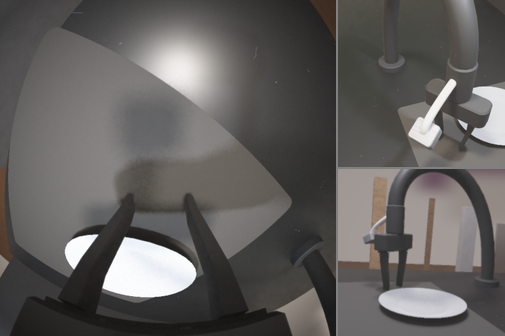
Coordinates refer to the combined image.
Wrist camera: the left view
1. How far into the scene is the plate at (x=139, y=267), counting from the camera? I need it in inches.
Relative to the camera, the plate at (x=139, y=267) sits at a depth of 8.2 inches.
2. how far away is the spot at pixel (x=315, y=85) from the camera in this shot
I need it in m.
The distance from the camera to the spot at pixel (x=315, y=85) is 0.101 metres.
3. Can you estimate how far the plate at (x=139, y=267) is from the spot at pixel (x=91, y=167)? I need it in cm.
The direct distance between the spot at pixel (x=91, y=167) and the plate at (x=139, y=267) works out to 17.0 centimetres.
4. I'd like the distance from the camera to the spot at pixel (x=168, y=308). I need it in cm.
Along the camera's viewing axis, the spot at pixel (x=168, y=308) is 33.4 centimetres out.
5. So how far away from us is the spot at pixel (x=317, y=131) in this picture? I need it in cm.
The spot at pixel (x=317, y=131) has a depth from the camera of 12.2 centimetres.
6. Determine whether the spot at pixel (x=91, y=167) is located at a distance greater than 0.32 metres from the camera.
no
